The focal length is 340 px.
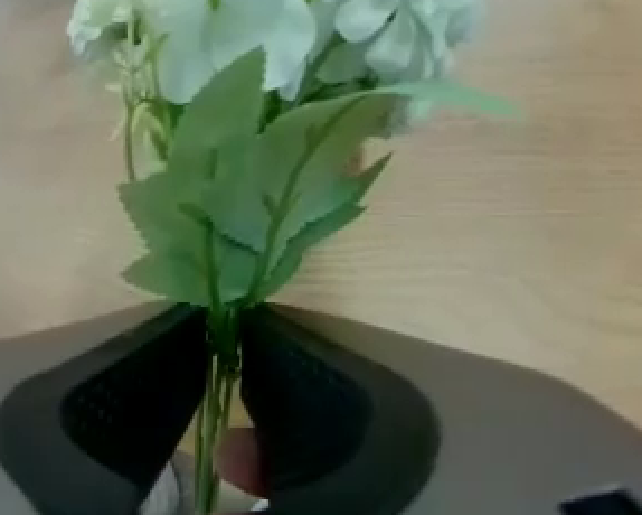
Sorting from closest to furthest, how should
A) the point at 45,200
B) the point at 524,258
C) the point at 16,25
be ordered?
the point at 524,258 < the point at 45,200 < the point at 16,25

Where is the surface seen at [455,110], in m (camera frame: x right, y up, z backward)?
(0.070, 0.067, -0.159)

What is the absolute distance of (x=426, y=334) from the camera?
0.462ft

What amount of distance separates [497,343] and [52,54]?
1.266 feet

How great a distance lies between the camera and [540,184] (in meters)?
0.147

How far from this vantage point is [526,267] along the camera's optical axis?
14.2cm

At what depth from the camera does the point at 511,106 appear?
15.6 centimetres

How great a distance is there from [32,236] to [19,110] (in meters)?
0.137

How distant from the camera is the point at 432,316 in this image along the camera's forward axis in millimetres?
142

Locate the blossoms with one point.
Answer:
[278, 19]

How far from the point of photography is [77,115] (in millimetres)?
185

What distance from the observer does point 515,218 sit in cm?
14.6

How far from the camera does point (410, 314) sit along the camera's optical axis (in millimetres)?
143

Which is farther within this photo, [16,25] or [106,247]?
[16,25]

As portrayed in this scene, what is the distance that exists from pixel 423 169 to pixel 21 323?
0.231m

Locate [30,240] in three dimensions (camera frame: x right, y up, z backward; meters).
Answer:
(-0.177, -0.003, -0.166)

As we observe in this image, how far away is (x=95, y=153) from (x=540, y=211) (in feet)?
0.800

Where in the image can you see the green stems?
(227, 343)

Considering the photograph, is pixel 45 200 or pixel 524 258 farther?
pixel 45 200
